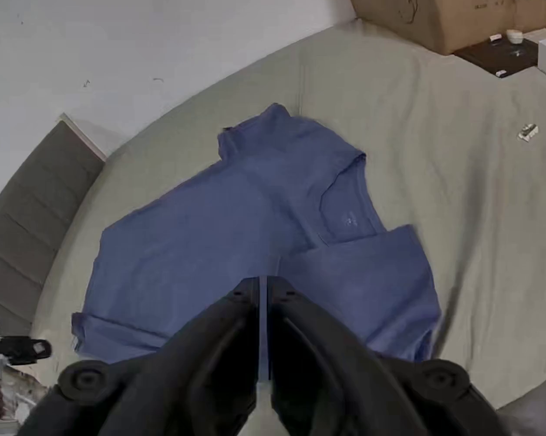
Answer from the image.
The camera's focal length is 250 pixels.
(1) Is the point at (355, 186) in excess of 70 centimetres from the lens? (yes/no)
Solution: No.
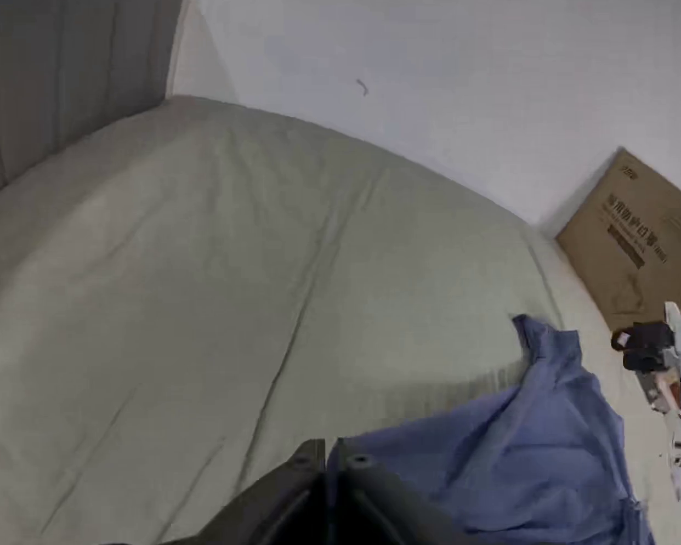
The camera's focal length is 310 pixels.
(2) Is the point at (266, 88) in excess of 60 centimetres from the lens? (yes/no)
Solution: Yes.
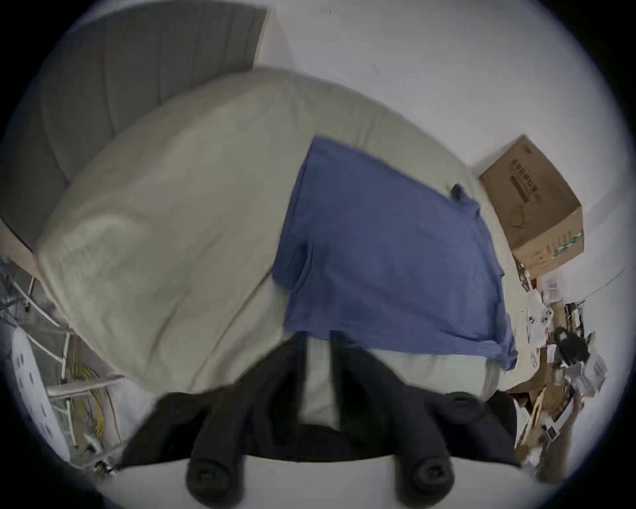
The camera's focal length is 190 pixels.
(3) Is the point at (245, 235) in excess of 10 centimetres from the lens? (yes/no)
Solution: Yes.
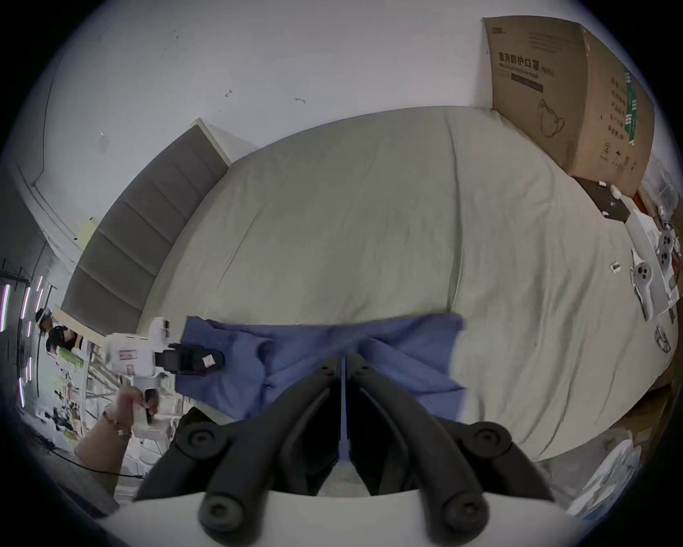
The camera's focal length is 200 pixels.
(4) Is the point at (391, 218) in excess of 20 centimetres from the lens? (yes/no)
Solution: Yes.
